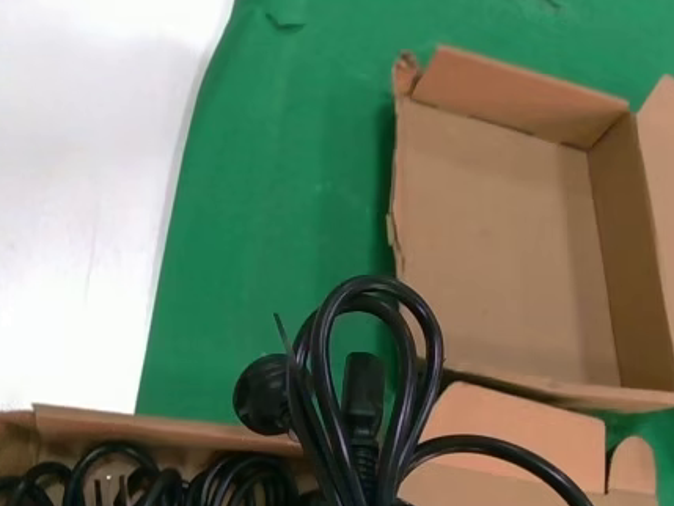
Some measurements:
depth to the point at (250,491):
331 mm
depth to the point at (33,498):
293 mm
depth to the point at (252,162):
444 mm
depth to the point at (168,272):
389 mm
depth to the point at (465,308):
445 mm
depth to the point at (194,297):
388 mm
